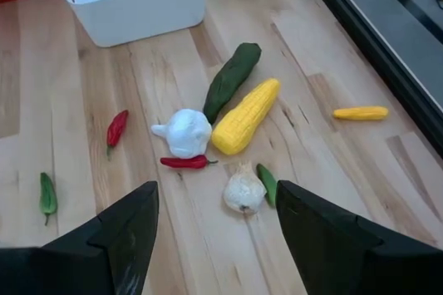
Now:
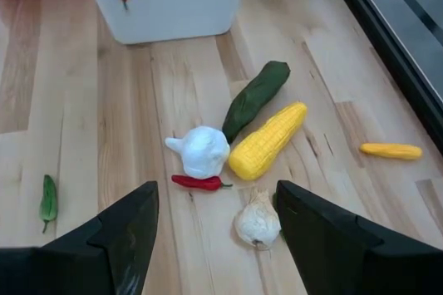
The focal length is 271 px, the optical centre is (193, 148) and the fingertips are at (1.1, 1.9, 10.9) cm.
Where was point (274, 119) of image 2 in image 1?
[250, 96]
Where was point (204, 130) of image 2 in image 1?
[185, 113]
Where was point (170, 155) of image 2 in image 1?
[158, 141]
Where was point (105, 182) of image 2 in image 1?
[98, 172]
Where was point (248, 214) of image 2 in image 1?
[233, 183]
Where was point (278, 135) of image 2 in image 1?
[254, 110]
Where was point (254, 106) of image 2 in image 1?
[230, 86]
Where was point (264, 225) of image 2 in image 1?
[248, 191]
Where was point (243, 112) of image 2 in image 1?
[220, 93]
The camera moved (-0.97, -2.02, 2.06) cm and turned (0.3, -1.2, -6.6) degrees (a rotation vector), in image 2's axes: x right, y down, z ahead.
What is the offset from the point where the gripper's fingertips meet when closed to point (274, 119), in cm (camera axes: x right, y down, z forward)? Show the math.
Same point in image 1: (250, 96)
Lens distortion: small
With the camera's turn undone = (250, 96) rotated by (-0.3, 1.2, 6.6) degrees = (261, 104)
Disparity in y = 104 - 119 = -15 px
Pixels from centre = 104 - 148 = -44 px
Depth = (focal length · move down - pixels from centre · move ahead) / disparity = (271 · (-2.02) - (-44) · 2.06) / (-15) = (-547.42 - (-90.64)) / (-15) = -456.78 / (-15) = 30.5 cm
Right of the camera = (x - centre x) · depth / focal length = (274 - 193) · 30.5 / 271 = 9.1 cm
Down from the camera = (y - centre y) · depth / focal length = (119 - 148) · 30.5 / 271 = -3.3 cm
Offset = (right, down, depth) - fingertips = (9.1, -3.3, 30.5) - (1.1, 1.9, 10.9) = (8.0, -5.2, 19.6) cm
Between the fingers? no
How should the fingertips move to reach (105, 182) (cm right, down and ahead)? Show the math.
Same point in image 1: (98, 172)
Lens distortion: small
With the camera's turn undone = (98, 172) rotated by (-0.3, 1.2, 6.6) degrees = (102, 163)
Disparity in y = 163 - 182 = -19 px
Pixels from centre = 163 - 148 = 15 px
Depth = (focal length · move down - pixels from centre · move ahead) / disparity = (271 · (-2.02) - 15 · 2.06) / (-19) = (-547.42 - 30.9) / (-19) = -578.32 / (-19) = 30.4 cm
Right of the camera = (x - centre x) · depth / focal length = (105 - 193) · 30.4 / 271 = -9.9 cm
Down from the camera = (y - centre y) · depth / focal length = (182 - 148) · 30.4 / 271 = 3.8 cm
Offset = (right, down, depth) - fingertips = (-9.9, 3.8, 30.4) - (1.1, 1.9, 10.9) = (-11.0, 1.9, 19.5) cm
Between the fingers? no
